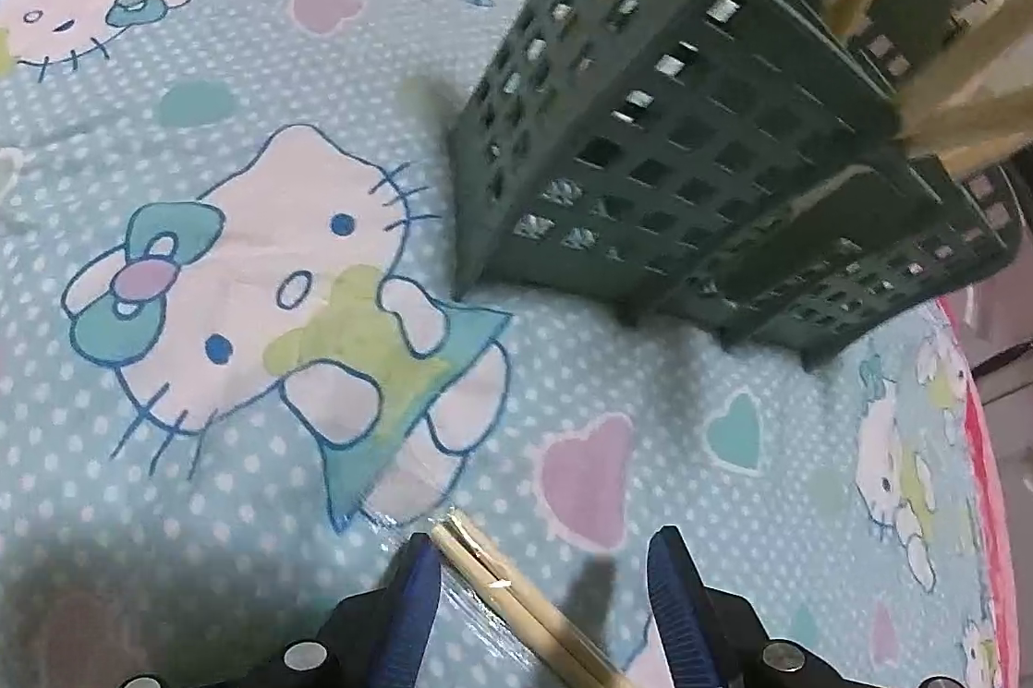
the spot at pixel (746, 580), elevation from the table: 0.0cm
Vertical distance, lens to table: 11.6cm
